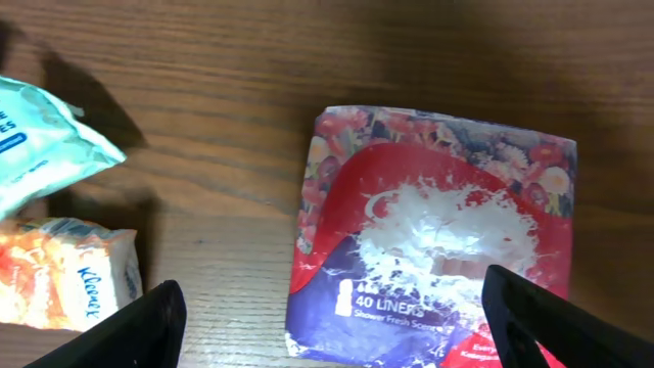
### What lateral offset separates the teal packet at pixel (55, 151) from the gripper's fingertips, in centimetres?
left by 13.9

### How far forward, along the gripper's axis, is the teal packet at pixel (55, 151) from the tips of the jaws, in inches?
3.5

